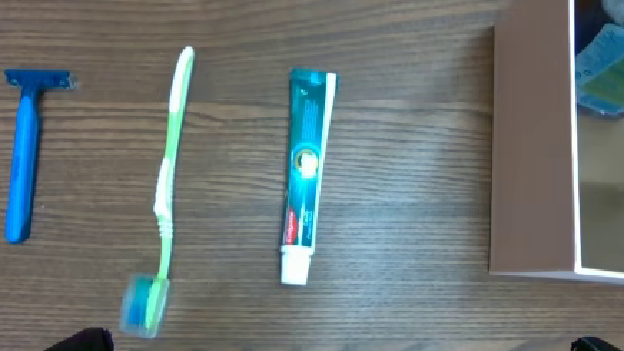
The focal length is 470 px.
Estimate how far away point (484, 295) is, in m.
0.307
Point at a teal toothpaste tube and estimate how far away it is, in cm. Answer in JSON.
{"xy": [311, 80], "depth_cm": 31.9}
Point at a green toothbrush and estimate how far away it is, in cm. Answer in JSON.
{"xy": [146, 292], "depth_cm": 27.9}
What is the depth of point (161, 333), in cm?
28.6
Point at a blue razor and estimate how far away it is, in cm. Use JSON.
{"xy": [35, 80], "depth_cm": 30.0}
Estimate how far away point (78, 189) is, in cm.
29.9
